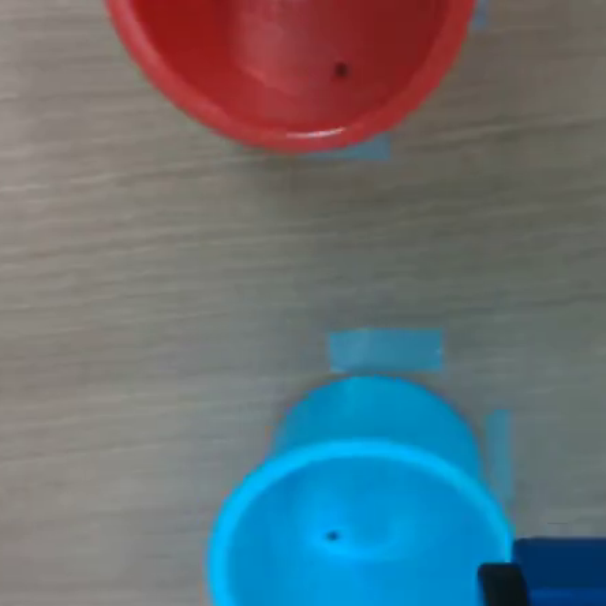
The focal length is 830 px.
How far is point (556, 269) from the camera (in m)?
0.309
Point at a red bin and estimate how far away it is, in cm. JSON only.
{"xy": [291, 75], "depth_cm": 28.2}
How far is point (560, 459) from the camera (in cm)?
33.6
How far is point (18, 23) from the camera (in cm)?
28.3
